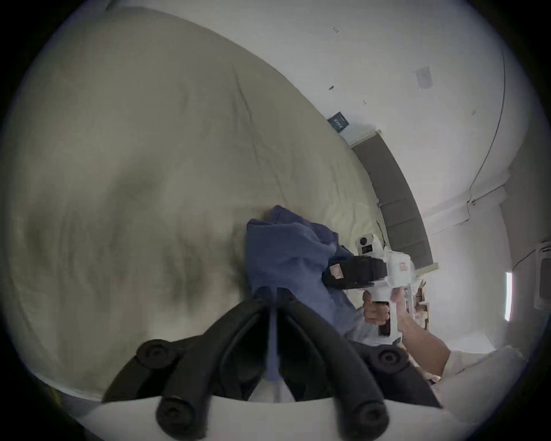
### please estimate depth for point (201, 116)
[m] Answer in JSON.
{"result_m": 0.16}

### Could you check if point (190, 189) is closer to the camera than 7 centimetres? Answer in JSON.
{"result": false}

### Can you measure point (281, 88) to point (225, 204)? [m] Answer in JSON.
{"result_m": 0.58}

